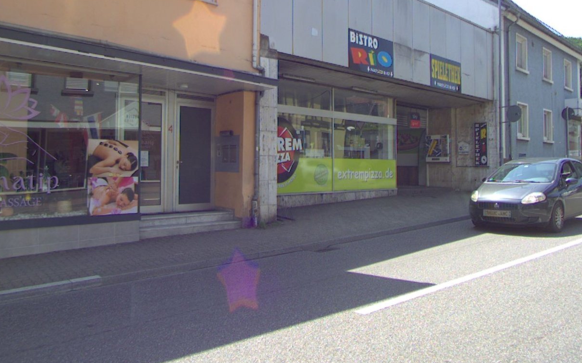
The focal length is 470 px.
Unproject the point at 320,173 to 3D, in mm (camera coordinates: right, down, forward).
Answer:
(813, -233, 13692)

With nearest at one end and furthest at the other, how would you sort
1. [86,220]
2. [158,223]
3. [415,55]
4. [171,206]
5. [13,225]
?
[13,225] → [86,220] → [158,223] → [171,206] → [415,55]

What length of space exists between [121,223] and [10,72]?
287 centimetres

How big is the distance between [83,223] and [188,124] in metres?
3.50

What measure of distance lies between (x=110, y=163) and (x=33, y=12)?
100 inches

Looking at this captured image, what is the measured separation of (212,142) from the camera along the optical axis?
10333mm

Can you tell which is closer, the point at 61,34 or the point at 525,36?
the point at 61,34

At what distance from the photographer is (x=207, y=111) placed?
10.3 meters

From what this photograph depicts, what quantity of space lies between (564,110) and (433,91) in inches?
439

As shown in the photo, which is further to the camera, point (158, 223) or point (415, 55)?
point (415, 55)

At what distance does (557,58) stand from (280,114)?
1857 centimetres

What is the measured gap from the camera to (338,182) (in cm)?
1430

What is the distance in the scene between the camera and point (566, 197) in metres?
11.0

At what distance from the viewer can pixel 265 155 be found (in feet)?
33.2

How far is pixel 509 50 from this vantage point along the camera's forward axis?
20.0 metres

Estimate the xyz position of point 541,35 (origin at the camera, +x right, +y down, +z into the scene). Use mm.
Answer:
(11260, -6406, 22522)

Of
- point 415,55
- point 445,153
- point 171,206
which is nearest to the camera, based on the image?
point 171,206

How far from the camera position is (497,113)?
18.5 m

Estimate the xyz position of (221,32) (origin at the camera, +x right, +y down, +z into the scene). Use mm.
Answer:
(-1388, -2847, 9185)

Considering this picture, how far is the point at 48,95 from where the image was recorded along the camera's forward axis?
40.8 ft

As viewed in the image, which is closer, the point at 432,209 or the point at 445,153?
the point at 432,209

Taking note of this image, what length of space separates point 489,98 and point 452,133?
1818 millimetres

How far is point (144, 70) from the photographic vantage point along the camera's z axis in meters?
9.12
